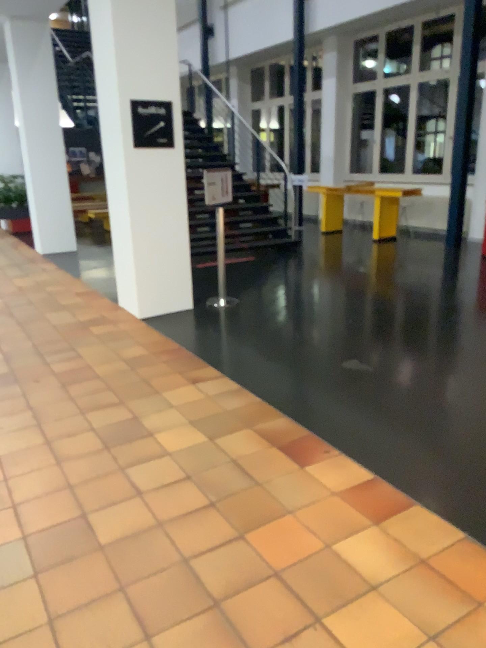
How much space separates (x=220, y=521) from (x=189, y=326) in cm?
285

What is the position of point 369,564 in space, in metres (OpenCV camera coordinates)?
(0.47, 0.92, 1.96)

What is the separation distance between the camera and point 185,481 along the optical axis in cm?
253

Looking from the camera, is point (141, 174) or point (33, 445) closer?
point (33, 445)

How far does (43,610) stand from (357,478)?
4.69 feet

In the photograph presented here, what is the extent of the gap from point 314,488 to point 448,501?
58 cm

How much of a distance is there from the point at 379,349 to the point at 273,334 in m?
0.92

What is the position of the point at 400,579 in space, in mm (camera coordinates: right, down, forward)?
(565, 940, 1890)

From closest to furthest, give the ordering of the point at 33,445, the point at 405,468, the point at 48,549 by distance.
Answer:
the point at 48,549 → the point at 405,468 → the point at 33,445

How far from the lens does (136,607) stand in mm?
1811

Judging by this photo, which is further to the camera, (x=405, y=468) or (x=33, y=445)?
(x=33, y=445)

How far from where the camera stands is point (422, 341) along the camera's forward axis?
4.30 meters

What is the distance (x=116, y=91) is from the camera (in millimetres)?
4727

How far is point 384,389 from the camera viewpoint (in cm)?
344

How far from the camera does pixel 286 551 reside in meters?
2.04

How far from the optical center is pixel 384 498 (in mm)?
2348

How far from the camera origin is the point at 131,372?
3.85 metres

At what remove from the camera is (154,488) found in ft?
8.11

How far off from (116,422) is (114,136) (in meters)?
2.92

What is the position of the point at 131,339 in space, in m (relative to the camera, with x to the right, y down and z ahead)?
(-0.95, 0.19, 4.54)

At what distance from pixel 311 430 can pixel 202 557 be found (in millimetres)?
1117

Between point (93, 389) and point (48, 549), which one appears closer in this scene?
point (48, 549)

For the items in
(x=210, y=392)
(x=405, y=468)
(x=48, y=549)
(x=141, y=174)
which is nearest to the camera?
(x=48, y=549)
